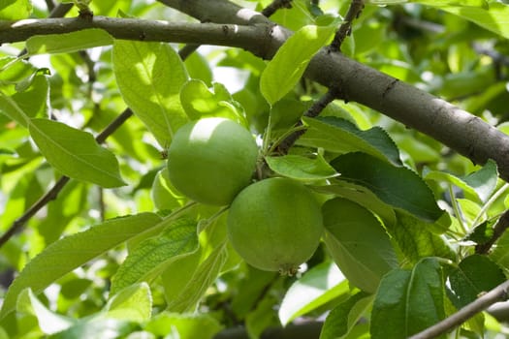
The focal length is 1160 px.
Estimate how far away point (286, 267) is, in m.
0.555
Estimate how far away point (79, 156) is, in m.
0.612
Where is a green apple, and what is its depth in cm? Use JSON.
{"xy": [275, 225], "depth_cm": 54.0}
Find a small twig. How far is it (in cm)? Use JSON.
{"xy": [307, 113], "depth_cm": 60.4}
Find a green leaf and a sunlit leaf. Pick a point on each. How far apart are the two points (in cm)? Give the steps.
Green leaf: at (390, 184), depth ≈ 55.8 cm
Sunlit leaf: at (151, 85), depth ≈ 62.1 cm
Offset across the image ≈ 13.1 cm
Depth offset = 62.1 - 55.8 = 6.3 cm
Total distance = √(offset across the image² + depth offset²) = √(13.1² + 6.3²) = 14.5 cm
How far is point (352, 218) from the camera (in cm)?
57.8
